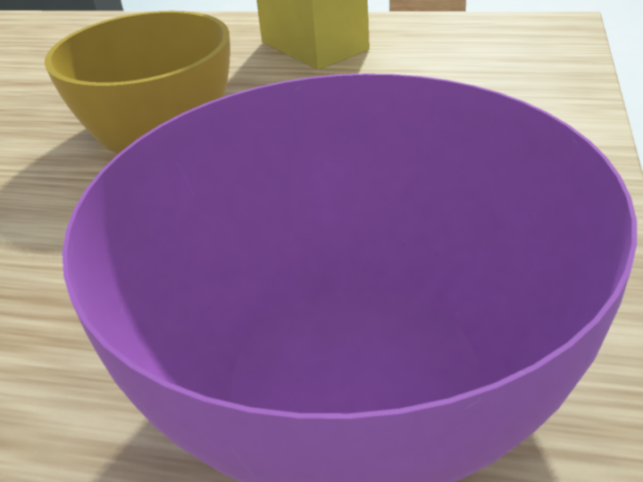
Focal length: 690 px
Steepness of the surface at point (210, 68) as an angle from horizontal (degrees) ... 84
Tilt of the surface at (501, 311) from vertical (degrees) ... 37
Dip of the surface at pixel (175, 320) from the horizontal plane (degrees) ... 56
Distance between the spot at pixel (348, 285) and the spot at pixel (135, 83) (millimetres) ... 173
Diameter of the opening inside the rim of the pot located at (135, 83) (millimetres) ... 106
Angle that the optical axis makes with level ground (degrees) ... 38
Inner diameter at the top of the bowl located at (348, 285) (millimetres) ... 176
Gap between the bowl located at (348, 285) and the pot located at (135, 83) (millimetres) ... 114
